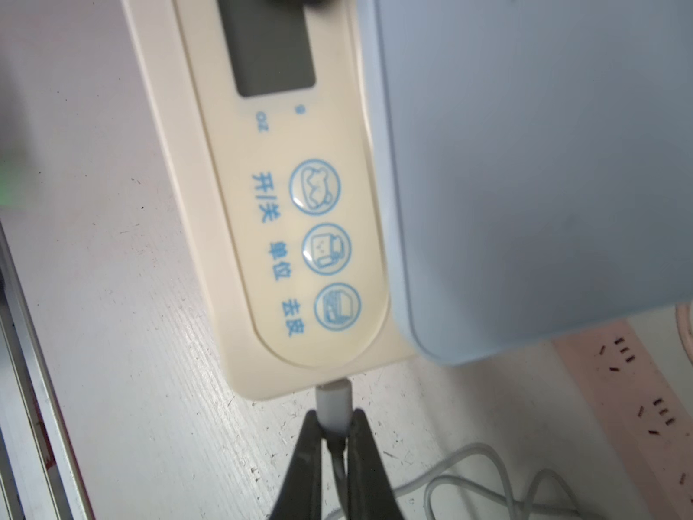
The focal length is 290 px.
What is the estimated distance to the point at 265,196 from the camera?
0.07 m

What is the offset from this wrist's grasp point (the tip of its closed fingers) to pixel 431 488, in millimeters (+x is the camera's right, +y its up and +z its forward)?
(66, -107, 124)

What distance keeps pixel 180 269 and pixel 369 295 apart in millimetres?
221

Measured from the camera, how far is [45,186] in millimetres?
253

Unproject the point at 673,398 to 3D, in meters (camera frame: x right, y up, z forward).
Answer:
(0.227, -0.090, 0.216)

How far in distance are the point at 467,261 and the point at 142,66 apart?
0.09 m

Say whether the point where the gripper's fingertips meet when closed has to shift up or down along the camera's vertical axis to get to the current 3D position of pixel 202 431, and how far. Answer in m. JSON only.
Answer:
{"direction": "down", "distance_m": 0.073}

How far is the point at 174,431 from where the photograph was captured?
22.0 centimetres

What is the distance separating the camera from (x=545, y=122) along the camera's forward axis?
0.07m

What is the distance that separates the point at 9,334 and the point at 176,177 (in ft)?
0.97

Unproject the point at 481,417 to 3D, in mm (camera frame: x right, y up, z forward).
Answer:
(104, -113, 233)

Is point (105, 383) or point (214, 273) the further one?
point (105, 383)

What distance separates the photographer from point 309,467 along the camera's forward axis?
0.229 ft

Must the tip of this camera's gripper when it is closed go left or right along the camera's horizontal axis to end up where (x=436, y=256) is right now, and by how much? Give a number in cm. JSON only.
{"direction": "right", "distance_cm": 2.5}

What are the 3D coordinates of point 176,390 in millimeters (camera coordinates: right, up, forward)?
(-136, -96, 225)

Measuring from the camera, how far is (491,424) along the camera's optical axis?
0.23 m

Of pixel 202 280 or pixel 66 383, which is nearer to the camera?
pixel 202 280

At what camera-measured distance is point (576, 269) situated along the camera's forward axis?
0.245ft

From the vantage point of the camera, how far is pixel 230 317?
74mm

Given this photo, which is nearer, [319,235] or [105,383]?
[319,235]

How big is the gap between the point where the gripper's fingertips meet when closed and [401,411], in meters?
0.15

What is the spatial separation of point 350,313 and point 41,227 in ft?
1.05

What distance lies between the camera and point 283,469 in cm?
21.8

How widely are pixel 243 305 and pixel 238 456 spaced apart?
201 millimetres

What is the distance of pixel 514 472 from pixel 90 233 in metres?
0.39
